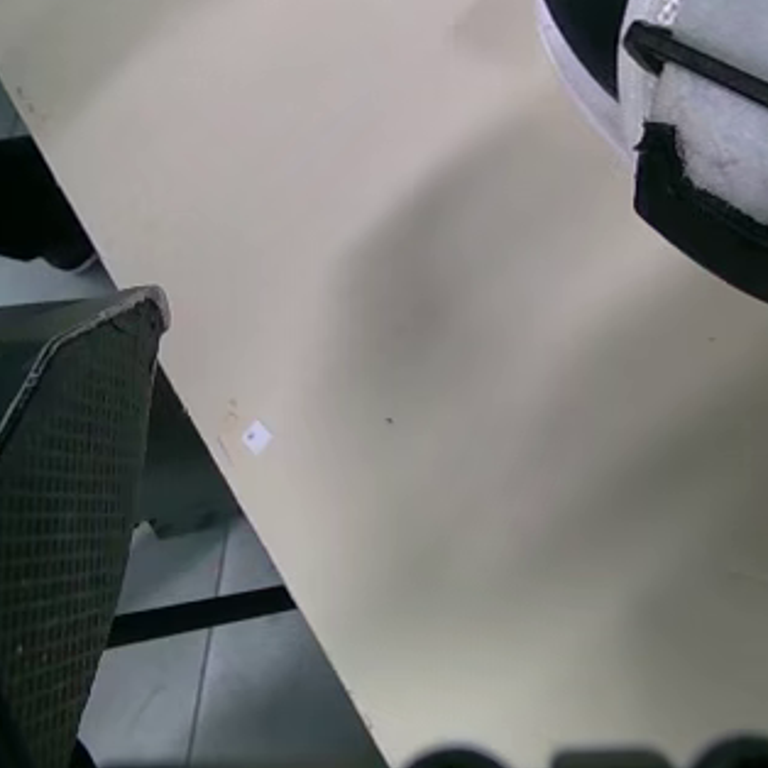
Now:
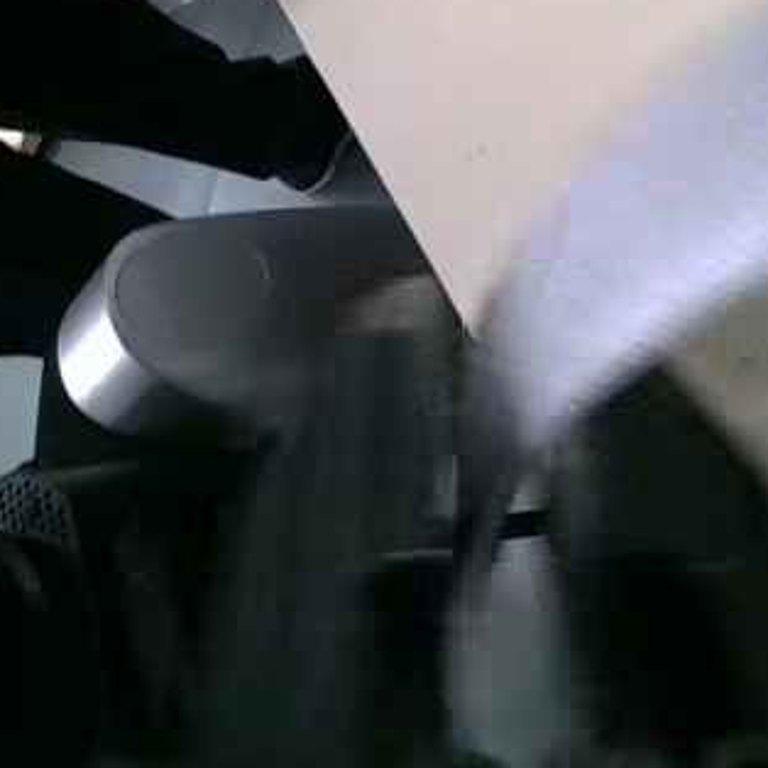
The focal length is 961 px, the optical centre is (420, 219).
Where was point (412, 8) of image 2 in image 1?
[151, 148]
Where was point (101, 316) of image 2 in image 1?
out of view
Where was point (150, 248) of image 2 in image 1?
out of view
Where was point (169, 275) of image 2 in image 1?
out of view
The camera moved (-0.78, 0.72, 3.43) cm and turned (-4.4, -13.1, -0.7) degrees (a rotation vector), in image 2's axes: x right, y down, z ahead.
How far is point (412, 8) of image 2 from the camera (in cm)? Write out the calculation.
In image 1: (151, 148)
Lens distortion: small
Corrected for the turn = (151, 148) rotated by (4.4, 13.1, 0.7) degrees = (378, 75)
Shift in y = 75 - 8 = 67 px
Pixels from centre = 75 - 219 = -144 px
Depth = (focal length × move down - pixels from centre × move ahead) / shift = (961 × 0.72 - (-144) × 3.43) / 67 = (691.92 - (-493.92)) / 67 = 1185.84 / 67 = 17.7 cm
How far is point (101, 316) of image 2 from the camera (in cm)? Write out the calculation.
In image 1: out of view, so can't triangulate
Estimated depth ≈ 34.5 cm
